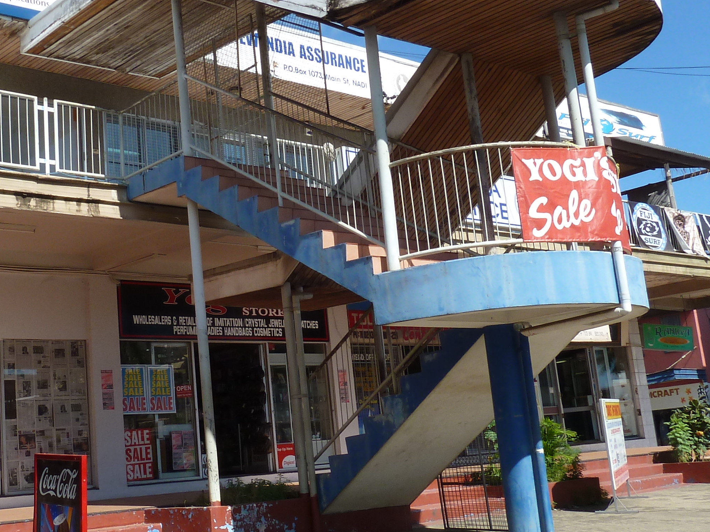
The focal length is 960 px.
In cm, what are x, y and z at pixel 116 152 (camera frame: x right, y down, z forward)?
(-357, -170, 1411)

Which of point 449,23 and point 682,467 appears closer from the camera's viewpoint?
point 449,23

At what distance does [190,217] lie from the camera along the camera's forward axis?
11.2 metres

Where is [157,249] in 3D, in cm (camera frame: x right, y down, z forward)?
(-290, -25, 1398)

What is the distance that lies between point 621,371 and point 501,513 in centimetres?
1020

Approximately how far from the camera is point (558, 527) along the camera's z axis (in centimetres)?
1299

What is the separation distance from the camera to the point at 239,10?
11.8 metres

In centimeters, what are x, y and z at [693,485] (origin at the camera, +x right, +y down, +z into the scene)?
(622, 406, 1913)

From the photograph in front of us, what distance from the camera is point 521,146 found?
927 centimetres

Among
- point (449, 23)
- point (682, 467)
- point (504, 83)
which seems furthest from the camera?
point (682, 467)

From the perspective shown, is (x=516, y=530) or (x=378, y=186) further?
(x=378, y=186)

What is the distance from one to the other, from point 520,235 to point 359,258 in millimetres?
4820

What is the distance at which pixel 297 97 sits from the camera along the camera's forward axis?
17064 millimetres

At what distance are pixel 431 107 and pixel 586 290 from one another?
11.4 ft

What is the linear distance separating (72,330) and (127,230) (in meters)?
2.37

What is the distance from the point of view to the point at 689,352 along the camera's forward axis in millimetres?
27673

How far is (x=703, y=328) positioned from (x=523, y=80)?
107ft

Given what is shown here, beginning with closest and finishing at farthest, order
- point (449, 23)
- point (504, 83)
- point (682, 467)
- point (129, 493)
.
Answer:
point (449, 23) → point (504, 83) → point (129, 493) → point (682, 467)

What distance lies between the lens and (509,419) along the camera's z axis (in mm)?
10153

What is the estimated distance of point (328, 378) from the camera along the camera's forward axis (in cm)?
1777

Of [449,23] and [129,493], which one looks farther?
[129,493]

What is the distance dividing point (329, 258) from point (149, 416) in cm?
653

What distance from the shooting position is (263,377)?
1701 cm
